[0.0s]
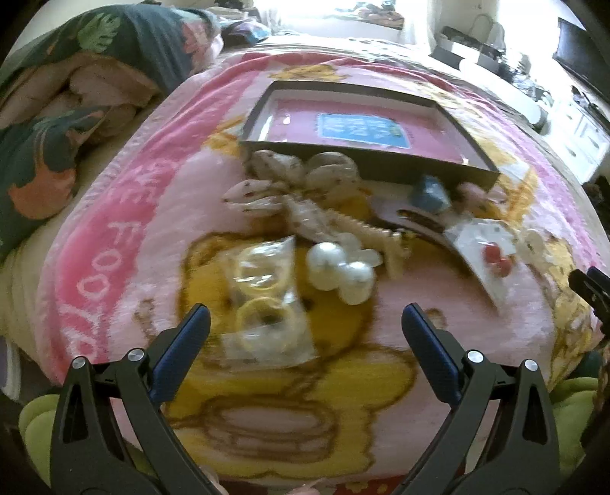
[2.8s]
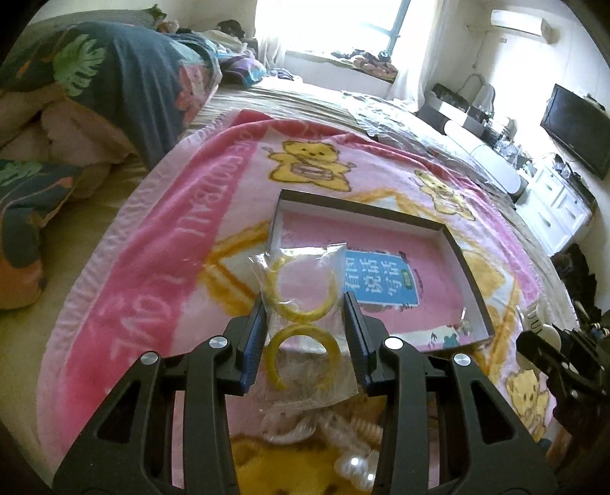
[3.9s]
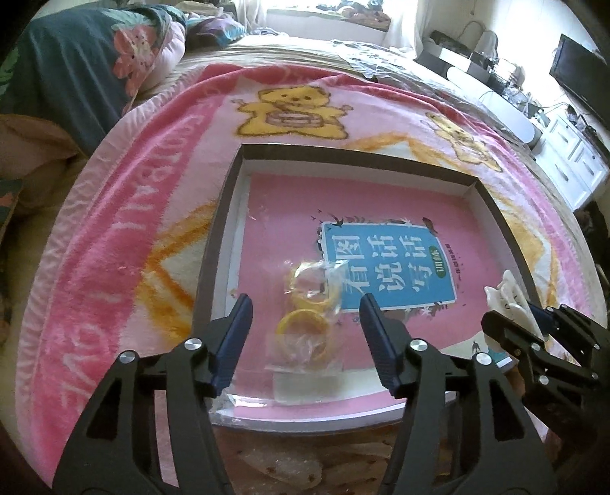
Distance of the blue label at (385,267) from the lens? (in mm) about 189mm
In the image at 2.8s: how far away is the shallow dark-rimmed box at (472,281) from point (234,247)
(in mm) about 354mm
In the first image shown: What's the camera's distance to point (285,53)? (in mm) about 530mm
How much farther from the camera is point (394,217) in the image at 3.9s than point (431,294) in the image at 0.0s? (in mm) 77mm
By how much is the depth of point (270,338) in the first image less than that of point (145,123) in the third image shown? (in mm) 145mm
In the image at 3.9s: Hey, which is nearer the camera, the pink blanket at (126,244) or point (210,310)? point (210,310)
